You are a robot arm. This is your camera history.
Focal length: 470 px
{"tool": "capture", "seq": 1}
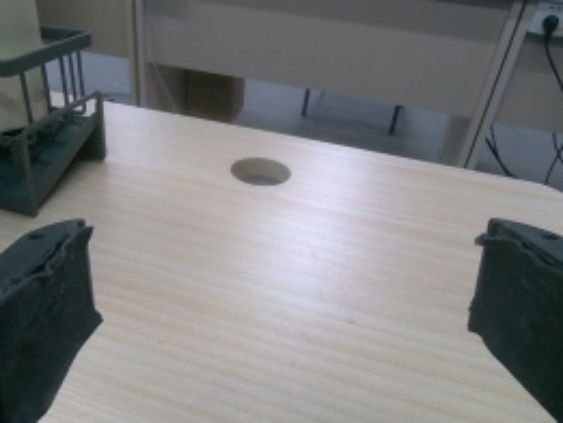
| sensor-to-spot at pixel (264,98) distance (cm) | 246 |
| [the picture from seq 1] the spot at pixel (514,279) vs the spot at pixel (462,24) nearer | spot at pixel (514,279) |
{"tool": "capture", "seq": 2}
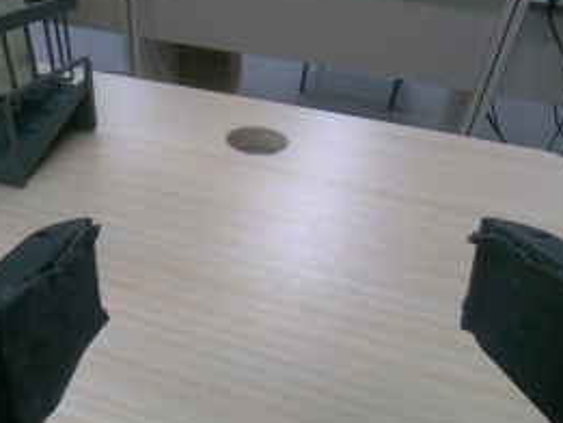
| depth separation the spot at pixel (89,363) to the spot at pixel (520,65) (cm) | 125 |
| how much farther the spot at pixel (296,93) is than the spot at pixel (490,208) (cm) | 192 |
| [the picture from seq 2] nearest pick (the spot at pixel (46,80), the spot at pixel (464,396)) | spot at pixel (464,396) |
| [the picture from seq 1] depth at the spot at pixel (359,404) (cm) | 22 |
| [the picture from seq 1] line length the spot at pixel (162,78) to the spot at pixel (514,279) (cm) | 189 |
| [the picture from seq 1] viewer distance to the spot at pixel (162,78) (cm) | 182 |
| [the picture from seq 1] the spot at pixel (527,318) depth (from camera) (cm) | 8 |
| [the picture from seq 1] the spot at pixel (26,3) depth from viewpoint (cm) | 28 |
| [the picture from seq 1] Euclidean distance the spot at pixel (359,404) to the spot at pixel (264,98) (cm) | 235 |
